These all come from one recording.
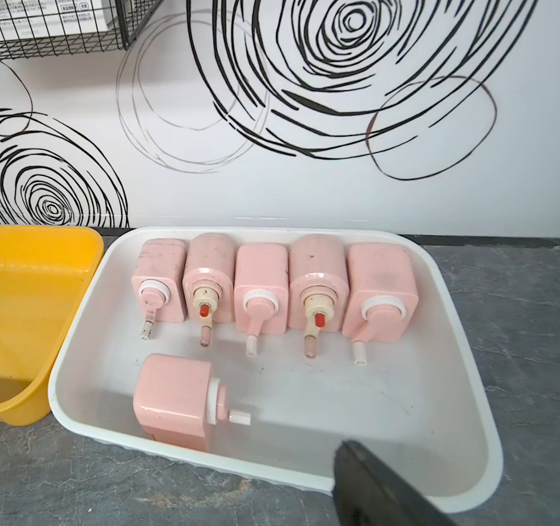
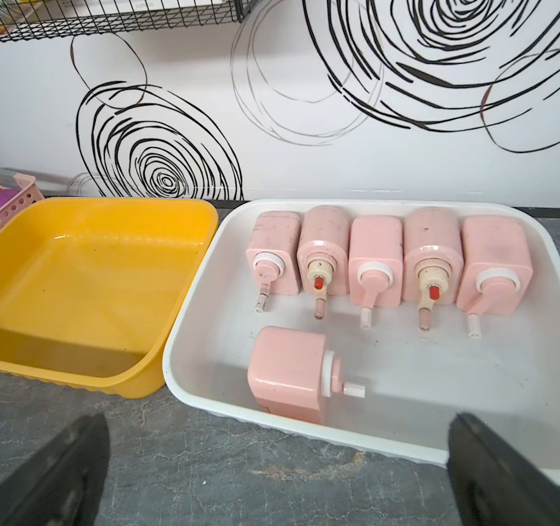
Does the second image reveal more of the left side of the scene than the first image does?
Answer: yes
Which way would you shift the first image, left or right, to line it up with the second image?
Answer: right
